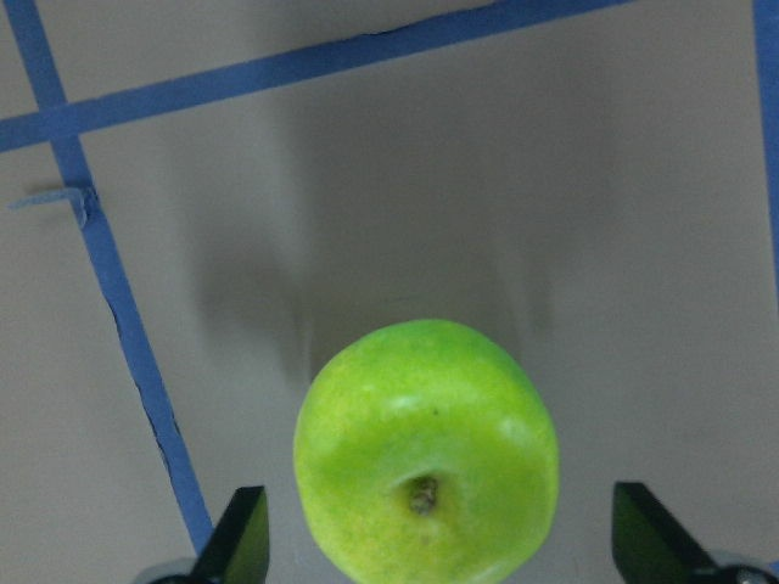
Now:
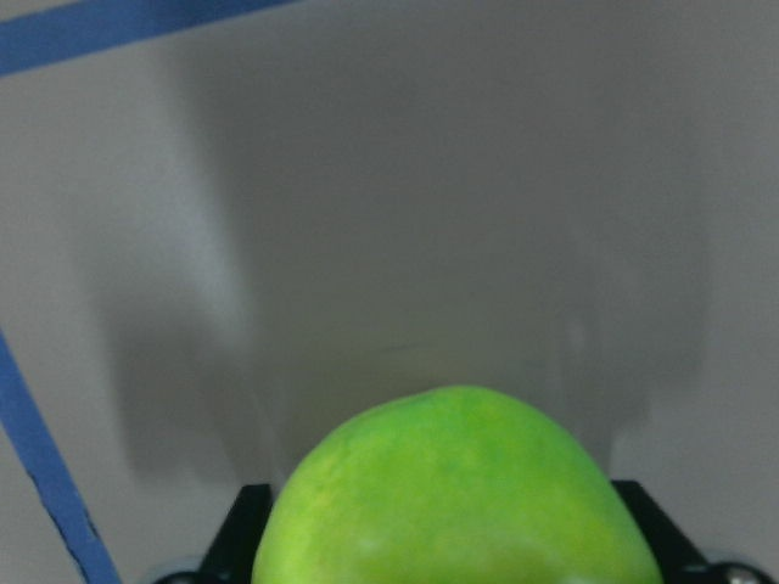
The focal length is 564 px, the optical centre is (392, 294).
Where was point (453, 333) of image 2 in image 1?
[450, 292]
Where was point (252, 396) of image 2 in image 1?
[299, 337]
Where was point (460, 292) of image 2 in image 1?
[455, 260]
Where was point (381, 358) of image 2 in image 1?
[396, 310]
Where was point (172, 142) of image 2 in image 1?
[250, 147]
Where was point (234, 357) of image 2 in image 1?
[287, 306]
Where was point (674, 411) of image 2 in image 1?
[621, 359]
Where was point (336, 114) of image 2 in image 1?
[367, 128]
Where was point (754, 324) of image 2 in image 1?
[680, 290]
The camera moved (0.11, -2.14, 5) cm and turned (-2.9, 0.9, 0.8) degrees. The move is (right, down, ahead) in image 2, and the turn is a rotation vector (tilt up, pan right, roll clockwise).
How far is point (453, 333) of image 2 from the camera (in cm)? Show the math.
Match in image 1: (450, 292)
Lens distortion: small
With the camera's turn undone = (450, 292) rotated by (2.9, -0.9, -0.8) degrees = (441, 263)
Shift in y = 263 - 333 = -70 px
Pixels from centre = 263 - 294 = -31 px
Depth = (focal length * move down - pixels from centre * move ahead) / shift = (564 * (-2.14) - (-31) * 5) / (-70) = (-1206.96 - (-155)) / (-70) = -1051.96 / (-70) = 15.0 cm
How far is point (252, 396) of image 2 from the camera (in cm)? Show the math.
Match in image 1: (299, 337)
Lens distortion: small
With the camera's turn undone = (299, 337) rotated by (2.9, -0.9, -0.8) degrees = (291, 310)
Shift in y = 310 - 396 = -86 px
Pixels from centre = 310 - 294 = 16 px
Depth = (focal length * move down - pixels from centre * move ahead) / shift = (564 * (-2.14) - 16 * 5) / (-86) = (-1206.96 - 80) / (-86) = -1286.96 / (-86) = 15.0 cm
